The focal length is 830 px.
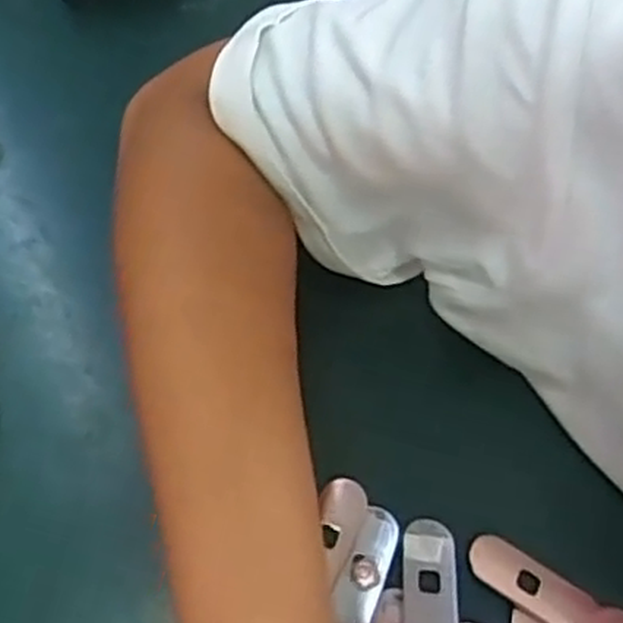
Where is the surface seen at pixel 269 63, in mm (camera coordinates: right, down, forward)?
(-15, -91, 291)

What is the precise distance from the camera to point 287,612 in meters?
0.229

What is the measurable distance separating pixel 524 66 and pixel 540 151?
27 millimetres

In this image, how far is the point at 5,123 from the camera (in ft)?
1.351

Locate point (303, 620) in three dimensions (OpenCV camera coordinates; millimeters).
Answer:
(-2, 76, 230)

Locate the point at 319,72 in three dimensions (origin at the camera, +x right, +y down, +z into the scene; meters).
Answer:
(0.003, -0.083, 0.278)

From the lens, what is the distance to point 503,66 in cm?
22.8

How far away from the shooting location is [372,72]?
262 millimetres

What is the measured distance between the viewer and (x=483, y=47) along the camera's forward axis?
0.230 m

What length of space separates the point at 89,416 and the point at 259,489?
126 mm

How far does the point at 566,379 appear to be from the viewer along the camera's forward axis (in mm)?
332

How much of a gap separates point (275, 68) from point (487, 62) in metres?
0.088

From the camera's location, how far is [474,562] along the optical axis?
0.324 metres

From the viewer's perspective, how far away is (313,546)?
252 mm

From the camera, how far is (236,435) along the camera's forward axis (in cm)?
25.9

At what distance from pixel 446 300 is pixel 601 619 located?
12.1cm
